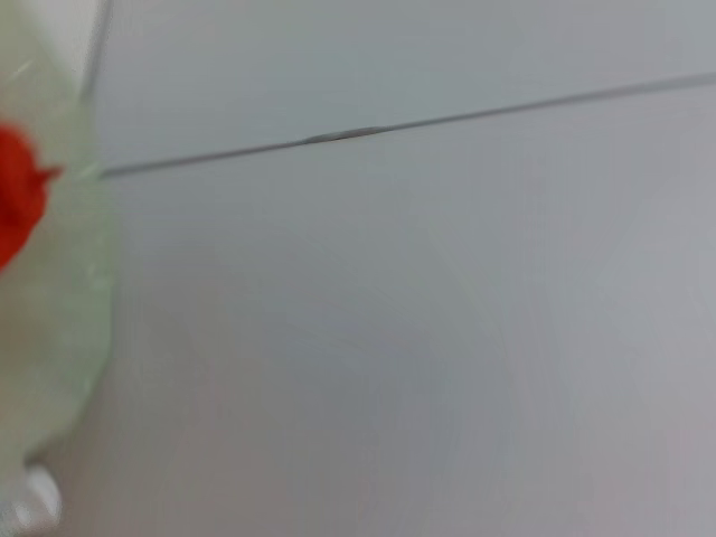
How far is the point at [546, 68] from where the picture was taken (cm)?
42.4 centimeters

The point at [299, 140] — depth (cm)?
44.3 centimeters

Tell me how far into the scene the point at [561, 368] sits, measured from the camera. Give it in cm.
34.4 centimeters

